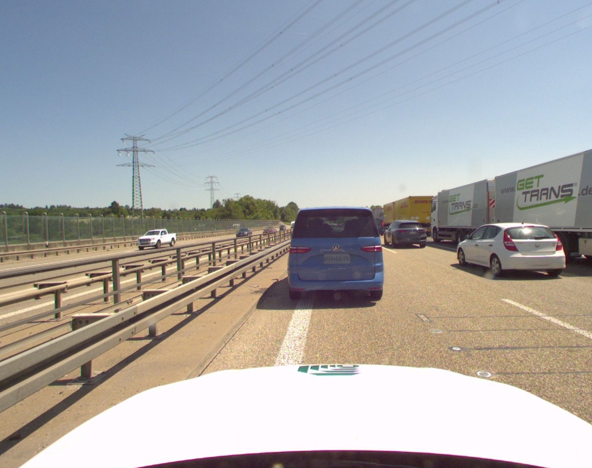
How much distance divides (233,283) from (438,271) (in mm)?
6406

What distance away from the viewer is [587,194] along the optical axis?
35.9ft

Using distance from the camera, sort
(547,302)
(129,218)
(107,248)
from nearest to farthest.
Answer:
1. (547,302)
2. (107,248)
3. (129,218)

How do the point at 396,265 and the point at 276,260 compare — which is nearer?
the point at 396,265

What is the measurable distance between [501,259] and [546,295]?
2.56 metres

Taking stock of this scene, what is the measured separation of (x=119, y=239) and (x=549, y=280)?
43959 mm

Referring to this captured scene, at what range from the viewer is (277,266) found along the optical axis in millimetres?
13251

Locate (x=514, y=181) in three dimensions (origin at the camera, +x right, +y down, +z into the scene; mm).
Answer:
(9427, -2213, 15409)

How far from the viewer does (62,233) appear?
116ft

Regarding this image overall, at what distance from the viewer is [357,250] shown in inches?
273

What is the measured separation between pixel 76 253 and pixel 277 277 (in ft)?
105

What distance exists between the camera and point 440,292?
8.10 meters

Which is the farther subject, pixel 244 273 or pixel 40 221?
pixel 40 221

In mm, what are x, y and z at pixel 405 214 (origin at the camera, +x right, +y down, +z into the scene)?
(11530, -1989, 38265)

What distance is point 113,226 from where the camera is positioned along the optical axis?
142 feet

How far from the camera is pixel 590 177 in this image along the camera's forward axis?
10879mm

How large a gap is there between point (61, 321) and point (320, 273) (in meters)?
4.30

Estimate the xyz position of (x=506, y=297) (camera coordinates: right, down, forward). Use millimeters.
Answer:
(4215, 1257, 7237)

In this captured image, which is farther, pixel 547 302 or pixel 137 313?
pixel 547 302

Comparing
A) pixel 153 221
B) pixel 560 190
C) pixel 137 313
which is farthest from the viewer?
pixel 153 221

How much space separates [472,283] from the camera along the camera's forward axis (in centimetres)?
905

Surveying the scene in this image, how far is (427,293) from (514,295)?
68.1 inches

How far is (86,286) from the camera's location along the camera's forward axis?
783 cm
